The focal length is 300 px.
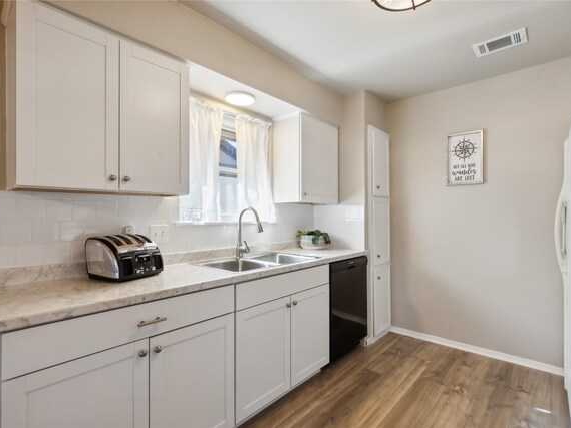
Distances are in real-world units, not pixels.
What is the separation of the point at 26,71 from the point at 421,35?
2209mm

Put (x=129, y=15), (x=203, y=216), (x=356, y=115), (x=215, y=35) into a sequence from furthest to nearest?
(x=356, y=115), (x=203, y=216), (x=215, y=35), (x=129, y=15)

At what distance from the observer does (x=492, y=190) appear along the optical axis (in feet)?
8.60

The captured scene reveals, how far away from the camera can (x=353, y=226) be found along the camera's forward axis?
9.68 feet

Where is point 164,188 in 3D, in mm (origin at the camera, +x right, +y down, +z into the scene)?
(-666, -138, 1675)

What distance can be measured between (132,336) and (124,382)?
179mm

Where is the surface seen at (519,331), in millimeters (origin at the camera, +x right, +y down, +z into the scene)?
(1930, 969, 2503)

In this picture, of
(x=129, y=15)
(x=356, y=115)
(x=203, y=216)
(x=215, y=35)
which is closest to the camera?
(x=129, y=15)

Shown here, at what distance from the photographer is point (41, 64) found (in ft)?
4.22

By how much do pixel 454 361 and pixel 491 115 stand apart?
6.98 feet

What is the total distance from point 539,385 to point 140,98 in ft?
10.5

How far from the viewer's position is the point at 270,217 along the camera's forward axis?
278cm

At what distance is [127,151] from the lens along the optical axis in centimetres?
154

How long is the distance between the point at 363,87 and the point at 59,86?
240 centimetres

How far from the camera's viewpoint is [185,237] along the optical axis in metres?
2.14

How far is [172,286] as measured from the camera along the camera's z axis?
4.57 feet

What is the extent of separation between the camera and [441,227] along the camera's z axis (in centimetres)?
291

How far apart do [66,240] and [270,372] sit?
1358 mm

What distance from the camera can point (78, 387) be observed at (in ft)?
3.64

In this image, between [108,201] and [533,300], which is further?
[533,300]

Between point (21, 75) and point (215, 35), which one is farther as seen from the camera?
point (215, 35)

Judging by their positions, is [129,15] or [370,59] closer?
[129,15]

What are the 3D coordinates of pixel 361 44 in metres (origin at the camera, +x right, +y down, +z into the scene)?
(0.54, -1.20, 2.14)
